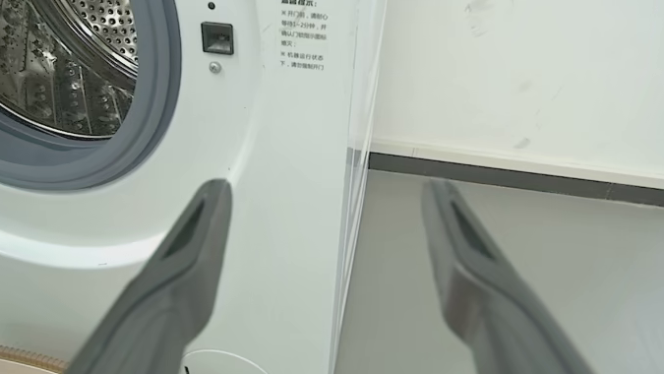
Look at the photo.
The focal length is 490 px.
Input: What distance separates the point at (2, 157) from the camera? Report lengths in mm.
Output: 453 millimetres.
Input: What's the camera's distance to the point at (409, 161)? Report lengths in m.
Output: The camera is 1.059 metres from the point at (409, 161).
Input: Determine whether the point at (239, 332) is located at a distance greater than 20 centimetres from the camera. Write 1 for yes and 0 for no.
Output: 1
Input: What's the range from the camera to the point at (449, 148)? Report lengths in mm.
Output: Approximately 1022 millimetres.
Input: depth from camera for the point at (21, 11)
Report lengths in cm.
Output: Around 69.8 centimetres.
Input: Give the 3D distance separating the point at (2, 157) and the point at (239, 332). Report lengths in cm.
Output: ~29.0 centimetres
